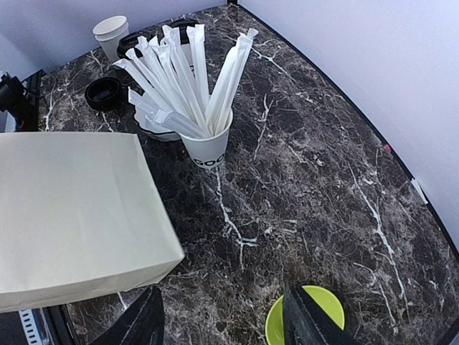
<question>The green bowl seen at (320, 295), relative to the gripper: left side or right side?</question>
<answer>The side of the gripper that the green bowl seen at (320, 295) is on is the right.</answer>
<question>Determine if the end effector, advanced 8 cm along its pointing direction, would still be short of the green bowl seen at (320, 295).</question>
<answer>Yep</answer>
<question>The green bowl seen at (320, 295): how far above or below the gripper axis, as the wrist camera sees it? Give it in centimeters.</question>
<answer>In tool coordinates, the vertical delta from the gripper's pointing axis to the green bowl seen at (320, 295) is 19.6 cm down.</answer>
